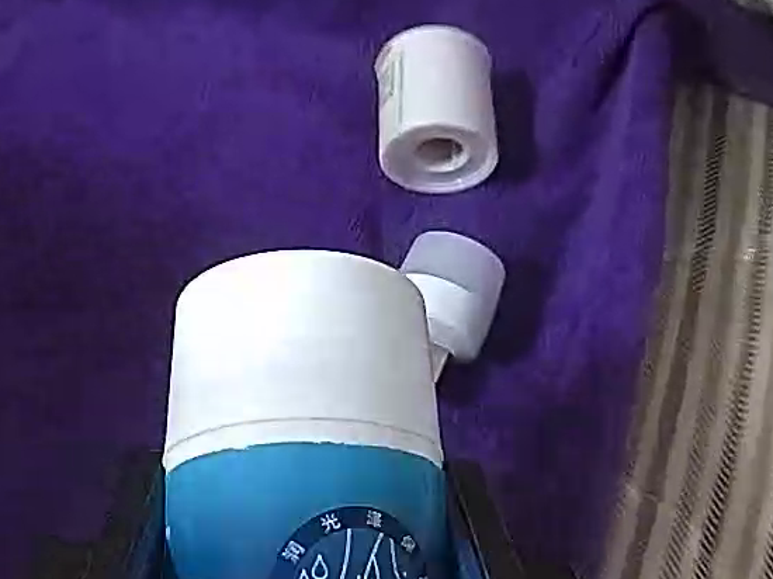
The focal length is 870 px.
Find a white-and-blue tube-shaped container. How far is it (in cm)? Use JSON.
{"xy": [307, 543], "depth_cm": 9.0}
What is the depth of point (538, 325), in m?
0.19
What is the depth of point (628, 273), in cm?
16.5
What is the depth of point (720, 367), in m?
0.19
